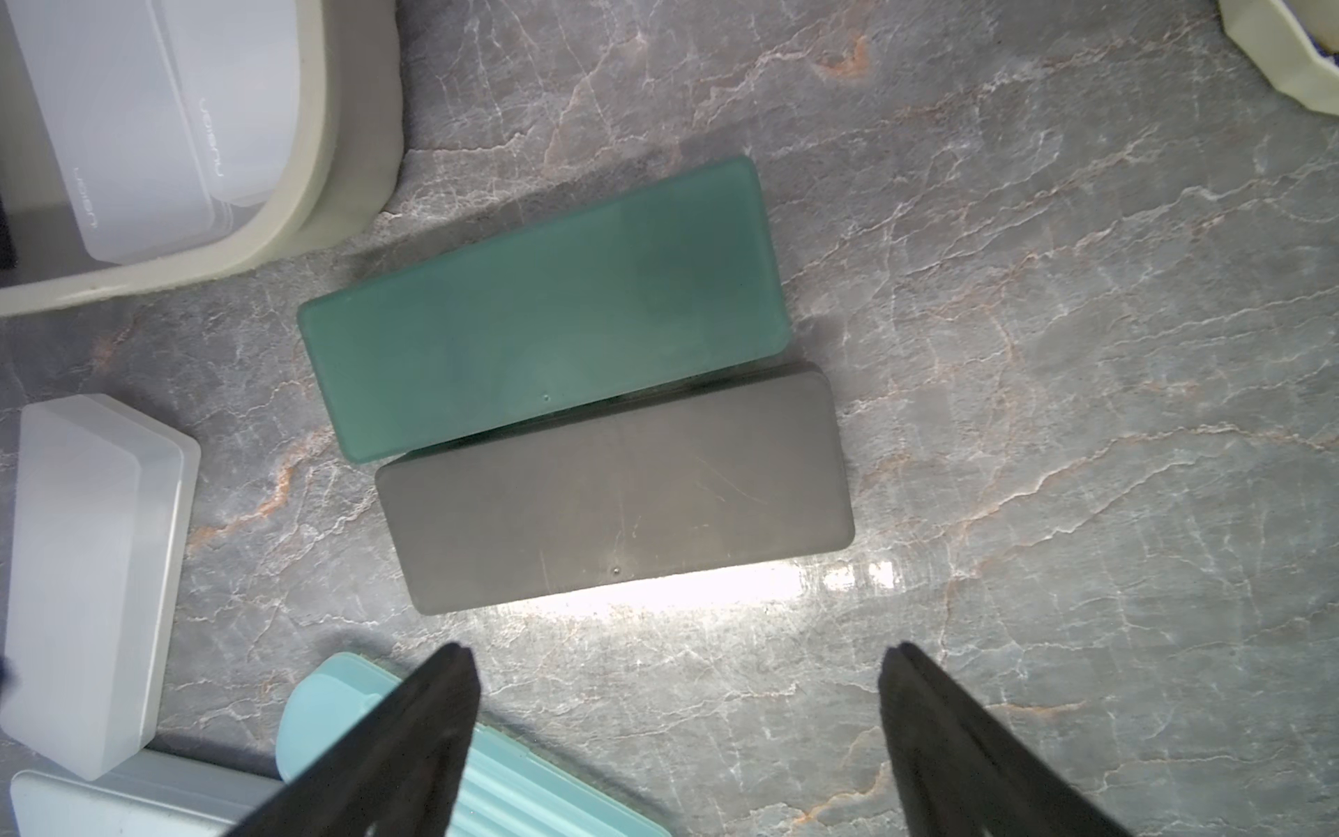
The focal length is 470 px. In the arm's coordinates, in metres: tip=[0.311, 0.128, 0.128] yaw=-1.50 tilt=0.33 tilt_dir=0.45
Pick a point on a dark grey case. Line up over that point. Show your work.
Dark grey case: pixel (704, 480)
Where the gripper would land: (702, 512)
Gap right in the image ≈ 0.000 m
Gap up in the image ≈ 0.012 m
Image right, in the arm's axes = (cos(yaw), sin(yaw)) = (cos(-1.50), sin(-1.50)) = (0.071, -0.997)
Image up, in the arm's axes = (-sin(yaw), cos(yaw)) = (0.997, 0.071)
Move = gap right × image right + gap up × image up = 0.000 × (0.071, -0.997) + 0.012 × (0.997, 0.071) = (0.012, 0.001) m
Goal = tip + move = (0.311, 0.128) + (0.012, 0.001) = (0.323, 0.129) m
Distance to move = √(0.012² + 0.001²) = 0.012 m
Lined up already (within 0.02 m)? 0.012 < 0.02, so yes
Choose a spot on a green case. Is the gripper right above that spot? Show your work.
Green case: pixel (625, 298)
Where the gripper would land: (702, 512)
Gap right in the image ≈ -0.030 m
Gap up in the image ≈ 0.076 m
Image right, in the arm's axes = (cos(yaw), sin(yaw)) = (cos(-1.50), sin(-1.50)) = (0.071, -0.997)
Image up, in the arm's axes = (-sin(yaw), cos(yaw)) = (0.997, 0.071)
Move = gap right × image right + gap up × image up = -0.030 × (0.071, -0.997) + 0.076 × (0.997, 0.071) = (0.074, 0.035) m
Goal = tip + move = (0.311, 0.128) + (0.074, 0.035) = (0.385, 0.163) m
Distance to move = √(0.074² + 0.035²) = 0.082 m
Lined up (within 0.02 m)? 0.082 ≥ 0.02, so no
